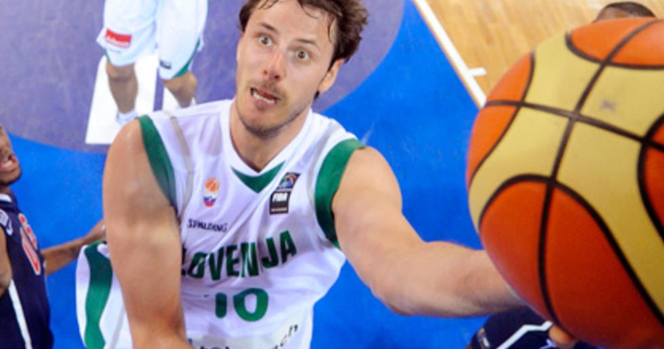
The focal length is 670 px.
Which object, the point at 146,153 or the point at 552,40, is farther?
the point at 146,153

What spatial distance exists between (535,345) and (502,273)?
6.27 feet

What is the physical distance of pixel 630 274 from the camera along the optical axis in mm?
1096

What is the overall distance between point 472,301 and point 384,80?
160 inches

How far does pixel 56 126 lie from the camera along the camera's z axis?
4783mm

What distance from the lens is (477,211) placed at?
4.30ft

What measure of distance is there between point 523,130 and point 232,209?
3.96ft

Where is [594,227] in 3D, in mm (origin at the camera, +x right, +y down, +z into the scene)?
(428, 87, 1105)

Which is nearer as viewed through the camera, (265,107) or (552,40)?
(552,40)

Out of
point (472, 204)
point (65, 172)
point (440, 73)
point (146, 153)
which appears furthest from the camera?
point (440, 73)

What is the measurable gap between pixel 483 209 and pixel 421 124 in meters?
3.78

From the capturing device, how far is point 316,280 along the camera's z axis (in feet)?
7.81

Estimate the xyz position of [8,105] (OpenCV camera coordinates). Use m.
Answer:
(-2.40, -0.51, 4.87)

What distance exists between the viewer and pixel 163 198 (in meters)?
2.12

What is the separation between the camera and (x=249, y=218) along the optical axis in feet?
7.28

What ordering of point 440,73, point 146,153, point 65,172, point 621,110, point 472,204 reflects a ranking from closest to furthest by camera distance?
point 621,110 < point 472,204 < point 146,153 < point 65,172 < point 440,73

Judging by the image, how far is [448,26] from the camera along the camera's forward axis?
598cm

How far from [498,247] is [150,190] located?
1.22 meters

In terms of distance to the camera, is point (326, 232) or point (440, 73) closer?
point (326, 232)

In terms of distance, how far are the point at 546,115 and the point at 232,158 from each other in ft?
4.06

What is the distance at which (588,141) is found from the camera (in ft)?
3.65

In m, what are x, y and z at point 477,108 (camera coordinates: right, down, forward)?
(1.13, -0.51, 5.24)

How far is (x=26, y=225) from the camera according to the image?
3015 millimetres
